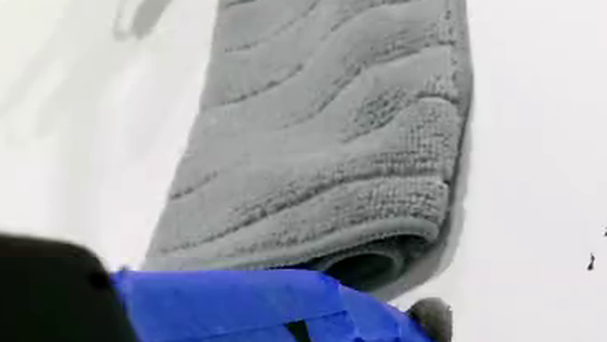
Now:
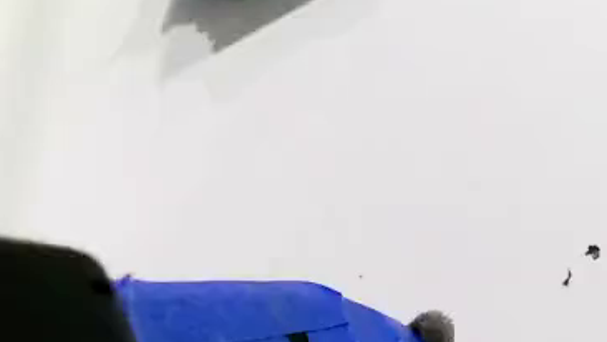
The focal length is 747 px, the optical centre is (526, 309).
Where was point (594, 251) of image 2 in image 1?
out of view
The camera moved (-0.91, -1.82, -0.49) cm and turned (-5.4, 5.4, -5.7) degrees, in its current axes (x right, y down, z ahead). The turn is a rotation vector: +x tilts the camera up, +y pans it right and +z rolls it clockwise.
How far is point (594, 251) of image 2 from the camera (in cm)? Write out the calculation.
Match in image 1: out of view, so can't triangulate
Depth ≈ 16.8 cm
